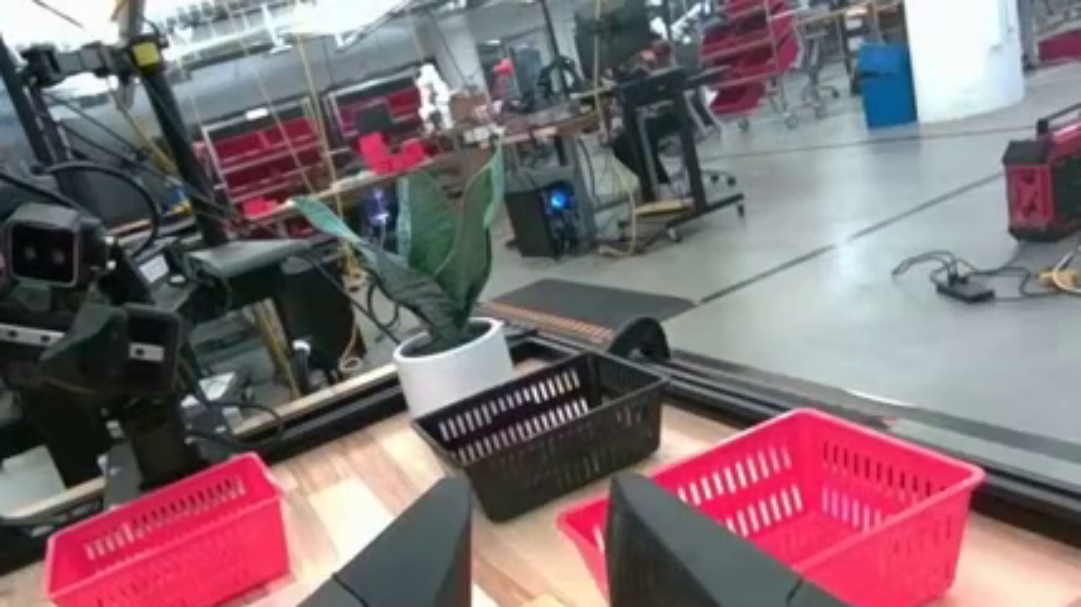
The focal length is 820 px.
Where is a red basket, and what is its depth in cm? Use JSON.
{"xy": [842, 497], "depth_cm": 40.9}
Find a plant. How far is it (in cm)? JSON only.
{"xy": [434, 270], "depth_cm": 69.0}
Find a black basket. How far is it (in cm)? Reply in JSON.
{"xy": [517, 459], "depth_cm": 51.9}
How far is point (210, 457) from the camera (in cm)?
76.0
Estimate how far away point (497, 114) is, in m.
3.88
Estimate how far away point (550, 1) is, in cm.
386.8
